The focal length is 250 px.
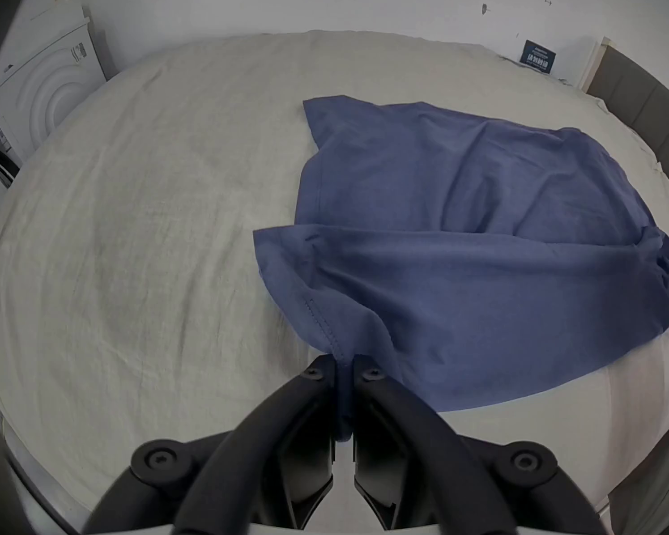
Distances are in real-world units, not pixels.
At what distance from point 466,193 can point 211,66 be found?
58.5cm

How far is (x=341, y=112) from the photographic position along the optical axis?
0.871 ft

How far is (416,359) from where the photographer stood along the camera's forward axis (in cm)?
15.0

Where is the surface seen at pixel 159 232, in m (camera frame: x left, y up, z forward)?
(0.164, 0.030, 0.200)

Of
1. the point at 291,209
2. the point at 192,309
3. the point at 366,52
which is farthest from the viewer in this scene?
the point at 366,52

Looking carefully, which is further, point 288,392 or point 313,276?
point 313,276

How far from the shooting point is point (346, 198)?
0.209 m

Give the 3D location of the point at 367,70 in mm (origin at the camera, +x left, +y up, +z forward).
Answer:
(-55, 349, 356)

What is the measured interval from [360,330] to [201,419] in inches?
4.88

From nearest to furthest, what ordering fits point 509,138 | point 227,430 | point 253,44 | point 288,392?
point 288,392 → point 227,430 → point 509,138 → point 253,44

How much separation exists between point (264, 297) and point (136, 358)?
119 millimetres

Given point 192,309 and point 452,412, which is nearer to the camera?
point 452,412

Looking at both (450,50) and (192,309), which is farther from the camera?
(450,50)

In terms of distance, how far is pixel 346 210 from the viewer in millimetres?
203

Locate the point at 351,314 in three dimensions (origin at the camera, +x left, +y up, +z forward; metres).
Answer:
(-0.010, -0.027, 0.145)

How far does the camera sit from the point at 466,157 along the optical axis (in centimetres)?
23.0

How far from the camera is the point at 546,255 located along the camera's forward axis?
16.4 centimetres

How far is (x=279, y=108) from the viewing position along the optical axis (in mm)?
285

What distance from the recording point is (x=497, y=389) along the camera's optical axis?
142mm

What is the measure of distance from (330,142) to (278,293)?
0.538 feet

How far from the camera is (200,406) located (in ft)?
0.463

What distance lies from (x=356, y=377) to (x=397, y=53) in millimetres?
646

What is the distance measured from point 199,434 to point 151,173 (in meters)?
0.274
